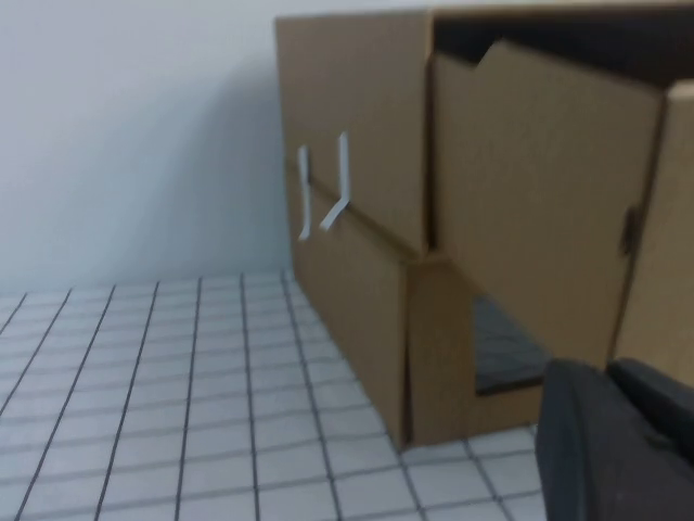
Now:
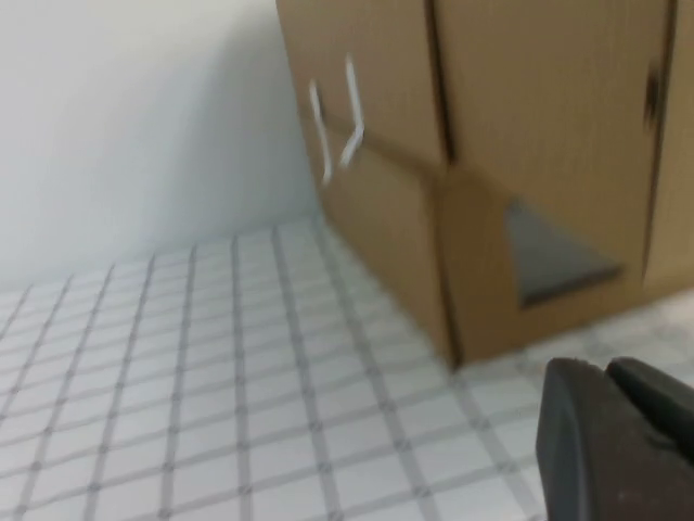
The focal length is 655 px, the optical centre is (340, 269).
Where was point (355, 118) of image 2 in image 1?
[341, 190]
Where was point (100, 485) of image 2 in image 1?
[22, 517]
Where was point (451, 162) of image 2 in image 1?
[431, 249]
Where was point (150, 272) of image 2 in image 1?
[109, 302]
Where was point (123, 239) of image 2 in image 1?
[87, 264]
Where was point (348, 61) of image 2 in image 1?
[343, 138]
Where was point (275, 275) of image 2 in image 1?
[237, 324]
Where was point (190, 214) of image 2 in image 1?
[160, 250]
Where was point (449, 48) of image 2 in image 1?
[444, 145]
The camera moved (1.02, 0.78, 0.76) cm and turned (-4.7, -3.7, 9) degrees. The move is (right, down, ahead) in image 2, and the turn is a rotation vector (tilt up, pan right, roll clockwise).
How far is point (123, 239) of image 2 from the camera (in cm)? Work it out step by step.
Same point in image 1: (87, 264)
Lens distortion: small
Corrected for the turn = (87, 264) rotated by (4.7, 3.7, -9) degrees = (132, 247)
Disparity in x = 132 - 123 = 9 px, too small to triangulate
Depth by eye ≈ 79.3 cm
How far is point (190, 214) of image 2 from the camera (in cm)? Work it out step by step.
Same point in image 1: (160, 250)
Lens distortion: small
Corrected for the turn = (160, 250) rotated by (4.7, 3.7, -9) degrees = (199, 222)
Disparity in x = 199 - 190 = 9 px, too small to triangulate
Depth by eye ≈ 79.7 cm
